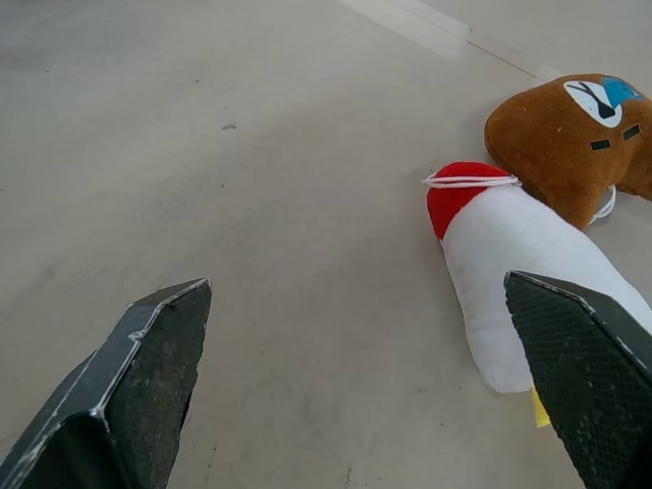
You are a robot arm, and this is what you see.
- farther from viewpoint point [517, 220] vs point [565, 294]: Point [517, 220]
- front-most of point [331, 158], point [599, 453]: Point [599, 453]
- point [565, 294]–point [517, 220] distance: 90 millimeters
